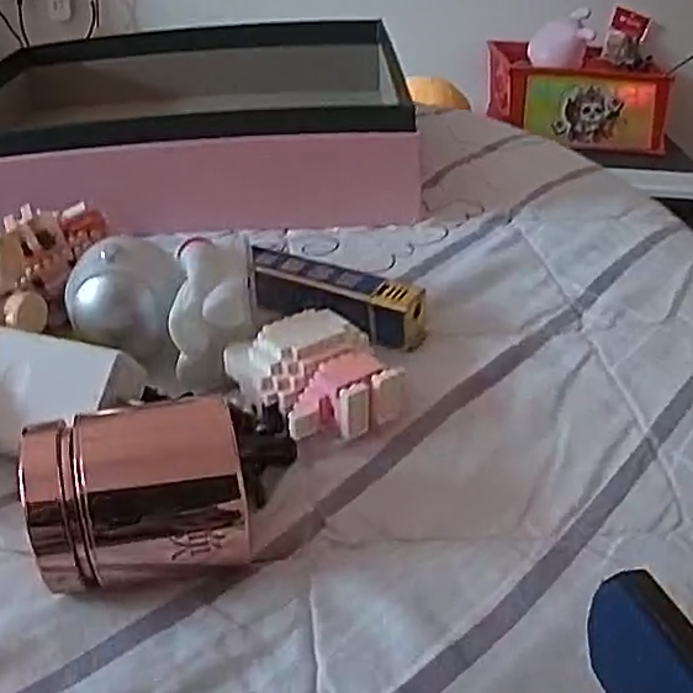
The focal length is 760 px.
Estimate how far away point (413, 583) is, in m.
0.177
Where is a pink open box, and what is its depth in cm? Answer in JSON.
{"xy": [158, 148], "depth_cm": 33.0}
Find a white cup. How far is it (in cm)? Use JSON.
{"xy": [47, 389], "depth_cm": 21.8}
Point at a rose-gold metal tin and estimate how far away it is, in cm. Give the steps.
Pixel: (139, 500)
Edge pixels: (25, 516), (243, 475)
Apparent size = sqrt((243 - 25)^2 + (516 - 475)^2) = 222 px
Real size: about 5.1 cm
Distance from the camera = focal length * real size / apparent size = 760 * 5.1 / 222 = 17.5 cm
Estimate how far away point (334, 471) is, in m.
0.214
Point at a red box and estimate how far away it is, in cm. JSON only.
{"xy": [590, 99], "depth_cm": 119.4}
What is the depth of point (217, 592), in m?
0.180
